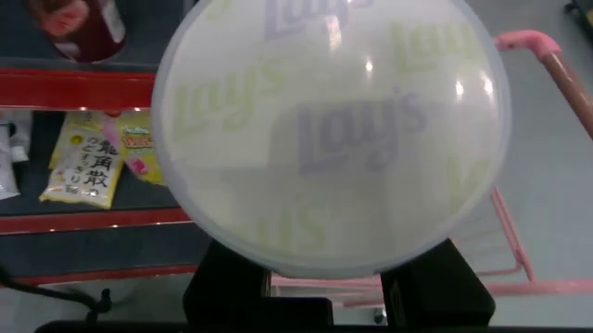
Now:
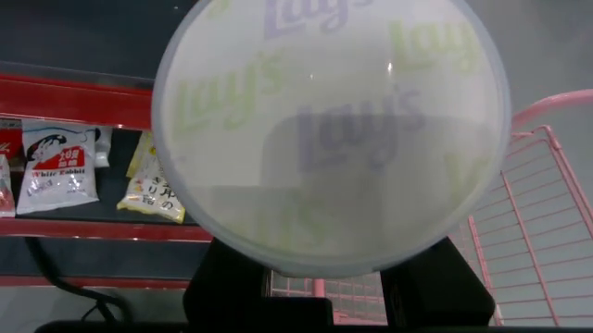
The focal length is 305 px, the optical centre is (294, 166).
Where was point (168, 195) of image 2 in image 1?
[92, 183]
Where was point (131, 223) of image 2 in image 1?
[56, 214]
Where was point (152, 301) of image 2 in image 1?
[112, 292]
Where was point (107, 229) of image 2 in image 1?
[32, 223]
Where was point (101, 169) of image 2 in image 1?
[21, 164]
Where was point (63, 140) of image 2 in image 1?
out of view
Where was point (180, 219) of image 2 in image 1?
[107, 205]
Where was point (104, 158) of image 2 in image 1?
[22, 152]
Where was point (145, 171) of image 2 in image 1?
[65, 161]
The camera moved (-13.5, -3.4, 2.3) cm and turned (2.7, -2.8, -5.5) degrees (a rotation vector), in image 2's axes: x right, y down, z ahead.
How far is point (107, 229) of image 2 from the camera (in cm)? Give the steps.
Same point in image 1: (32, 223)
Lens distortion: small
Corrected for the turn = (32, 223) rotated by (-2.7, 2.8, 5.5) degrees = (50, 211)
Shift in x = 50 - 107 = -57 px
Pixels from centre = 50 - 294 = -244 px
Depth = (focal length * move right - pixels from centre * move ahead) / shift = (305 * (-13.5) - (-244) * 2.3) / (-57) = (-4117.5 - (-561.2)) / (-57) = -3556.3 / (-57) = 62.4 cm
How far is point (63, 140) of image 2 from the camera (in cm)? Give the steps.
Same point in image 1: out of view, so can't triangulate
Depth: about 62.3 cm
